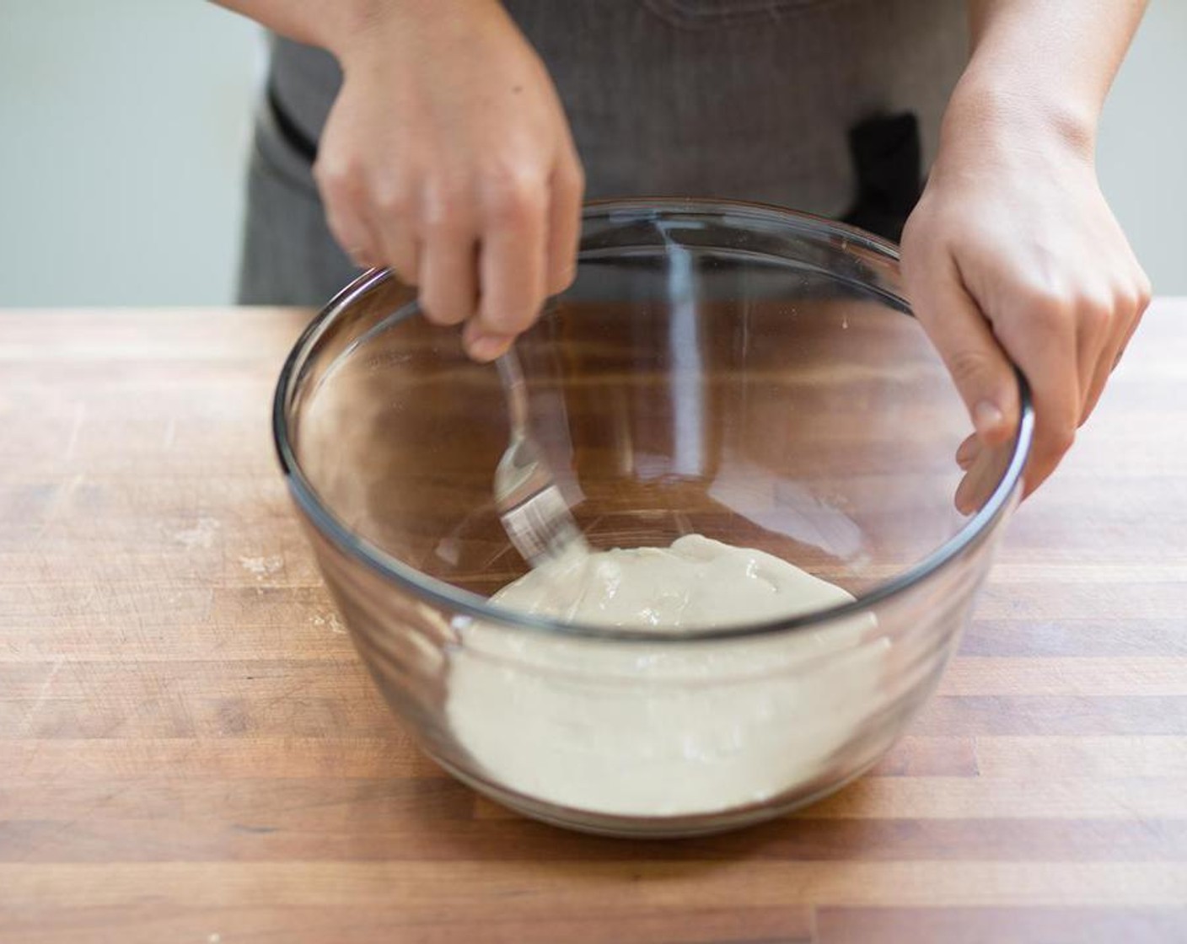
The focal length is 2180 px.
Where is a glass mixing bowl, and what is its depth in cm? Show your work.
Pixel: (654, 456)
Edges: (310, 533), (1016, 497)
Apparent size = sqrt((1016 - 310)^2 + (533 - 497)^2) = 707 px
Physical size: about 24.5 cm
Distance = focal length * physical size / apparent size = 2180 * 24.5 / 707 = 75.5 cm
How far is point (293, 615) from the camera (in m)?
0.740
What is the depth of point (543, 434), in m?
0.808
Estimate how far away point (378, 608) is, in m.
0.622
